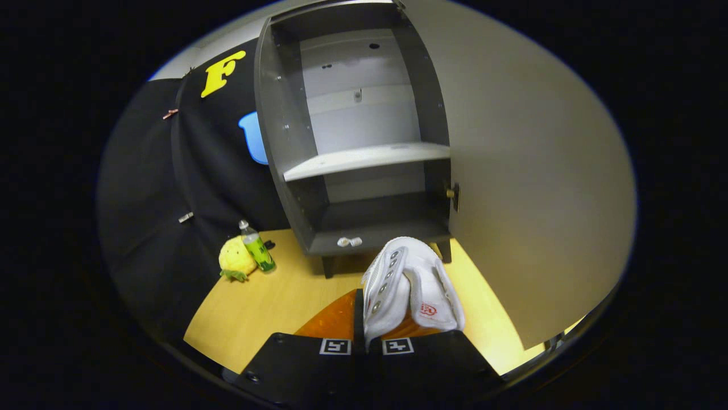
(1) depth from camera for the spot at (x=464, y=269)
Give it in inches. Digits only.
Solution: 15.9
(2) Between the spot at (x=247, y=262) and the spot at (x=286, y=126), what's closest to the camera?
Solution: spot at (x=286, y=126)
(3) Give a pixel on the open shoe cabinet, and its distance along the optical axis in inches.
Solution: (x=352, y=142), 22.0 inches
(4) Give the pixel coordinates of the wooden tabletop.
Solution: (x=268, y=301)
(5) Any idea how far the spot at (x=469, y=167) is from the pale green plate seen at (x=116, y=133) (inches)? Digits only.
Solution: No pale green plate visible
